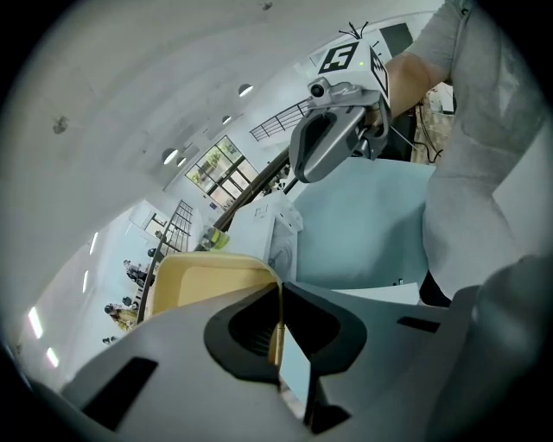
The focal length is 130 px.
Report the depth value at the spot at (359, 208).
approx. 56.3 cm
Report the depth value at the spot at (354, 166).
approx. 75.0 cm
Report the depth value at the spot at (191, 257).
approx. 13.5 cm
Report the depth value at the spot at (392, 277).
approx. 33.1 cm
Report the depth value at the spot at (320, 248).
approx. 57.9 cm
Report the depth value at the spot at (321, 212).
approx. 70.1 cm
